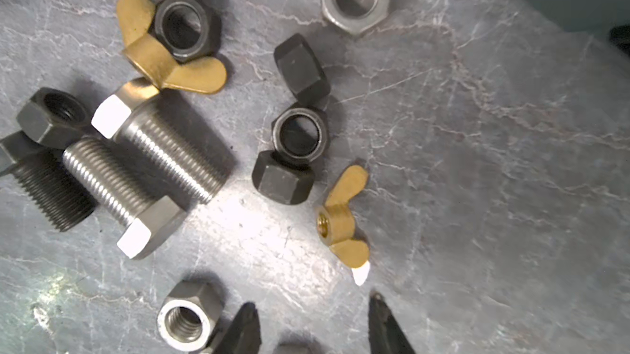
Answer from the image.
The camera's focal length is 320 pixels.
If the arm must approach the black hex nut at (294,56) from the side without crossing over the brass wing nut at (199,76) in the image, should it come from the left or right?
1: left
2: right

2

If someone meant to list the brass wing nut at (199,76) and the black hex nut at (294,56) from right to left but mistakenly went left to right, which would they name first, the brass wing nut at (199,76) or the black hex nut at (294,56)?
1: the brass wing nut
2: the black hex nut

1

After spinning the image half a turn, is the silver nut at (190,312) on the right-hand side?
1: yes
2: no

1

Which of the brass wing nut at (199,76) or the silver nut at (190,312) sits with a smaller gap to the image's lower border?
1: the silver nut
2: the brass wing nut

1

